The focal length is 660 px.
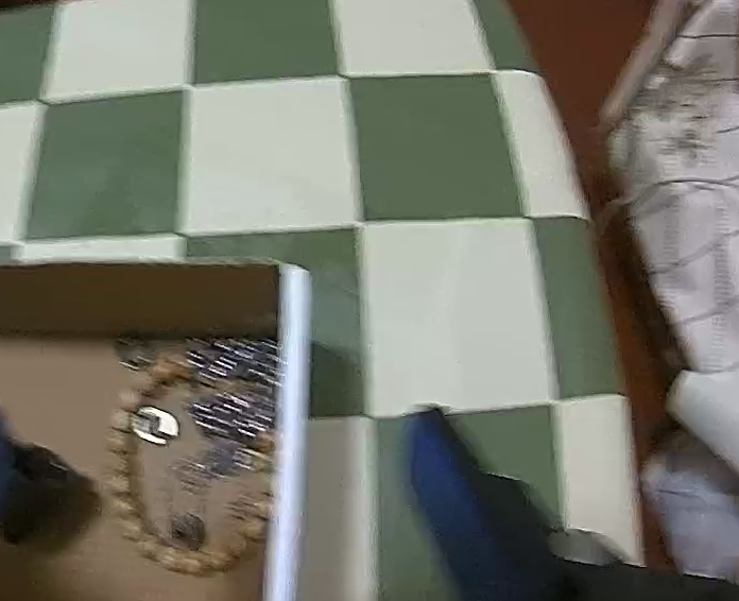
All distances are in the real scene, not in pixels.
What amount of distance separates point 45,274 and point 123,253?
0.244 feet

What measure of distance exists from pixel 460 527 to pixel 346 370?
0.161m

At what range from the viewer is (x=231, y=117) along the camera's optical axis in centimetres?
29.4

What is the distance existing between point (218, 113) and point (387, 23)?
4.04 inches

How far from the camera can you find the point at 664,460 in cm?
67.5

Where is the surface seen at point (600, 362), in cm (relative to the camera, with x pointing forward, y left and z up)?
(26.6, -9.9, -2.7)

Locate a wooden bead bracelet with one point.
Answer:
(126, 476)

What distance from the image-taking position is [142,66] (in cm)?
30.1

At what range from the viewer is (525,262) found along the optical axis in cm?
27.9

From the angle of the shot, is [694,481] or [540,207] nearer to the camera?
[540,207]

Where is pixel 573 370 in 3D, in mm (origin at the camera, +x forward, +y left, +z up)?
(264, -86, -29)

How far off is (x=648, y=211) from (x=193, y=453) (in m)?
0.529

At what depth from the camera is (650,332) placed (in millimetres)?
752

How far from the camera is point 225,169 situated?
0.931 ft

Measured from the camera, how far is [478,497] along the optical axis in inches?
3.79

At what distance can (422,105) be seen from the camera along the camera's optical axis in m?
0.303

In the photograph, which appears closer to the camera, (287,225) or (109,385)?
(109,385)

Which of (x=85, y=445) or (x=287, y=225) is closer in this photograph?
(x=85, y=445)
